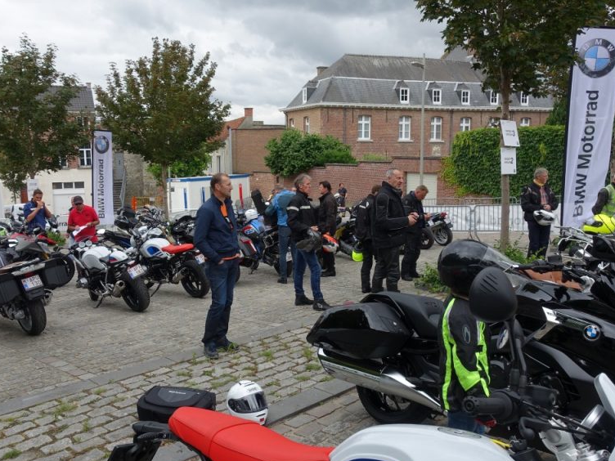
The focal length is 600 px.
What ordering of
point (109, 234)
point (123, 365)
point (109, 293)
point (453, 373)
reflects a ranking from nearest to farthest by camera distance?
point (453, 373)
point (123, 365)
point (109, 293)
point (109, 234)

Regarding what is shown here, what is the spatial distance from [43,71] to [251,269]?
13.7 metres

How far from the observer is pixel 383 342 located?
402 cm

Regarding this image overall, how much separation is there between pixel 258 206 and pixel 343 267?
7.60ft

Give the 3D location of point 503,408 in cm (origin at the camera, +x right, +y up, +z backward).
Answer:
(65, -59, -202)

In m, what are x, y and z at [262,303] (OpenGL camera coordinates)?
(-0.68, -1.09, -8.97)

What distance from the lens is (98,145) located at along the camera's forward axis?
17766mm

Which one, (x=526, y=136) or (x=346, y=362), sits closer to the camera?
(x=346, y=362)

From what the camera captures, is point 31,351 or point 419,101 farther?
point 419,101

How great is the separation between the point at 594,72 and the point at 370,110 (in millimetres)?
40642

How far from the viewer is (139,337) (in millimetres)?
7209

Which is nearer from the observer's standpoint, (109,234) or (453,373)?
(453,373)

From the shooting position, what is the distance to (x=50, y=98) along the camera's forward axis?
20.8m

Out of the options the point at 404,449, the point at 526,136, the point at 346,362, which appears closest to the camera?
the point at 404,449

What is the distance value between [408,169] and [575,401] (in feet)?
108

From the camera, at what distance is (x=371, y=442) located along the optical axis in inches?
72.0

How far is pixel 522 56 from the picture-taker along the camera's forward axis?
8.68 metres

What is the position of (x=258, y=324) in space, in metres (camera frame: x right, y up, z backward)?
(-0.63, -1.20, -7.67)

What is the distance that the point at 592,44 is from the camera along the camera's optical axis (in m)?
9.07

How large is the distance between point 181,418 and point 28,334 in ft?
19.2

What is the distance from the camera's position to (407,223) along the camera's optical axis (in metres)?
7.60

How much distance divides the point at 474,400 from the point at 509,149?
8093 millimetres

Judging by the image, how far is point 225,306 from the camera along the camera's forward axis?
6.29 meters
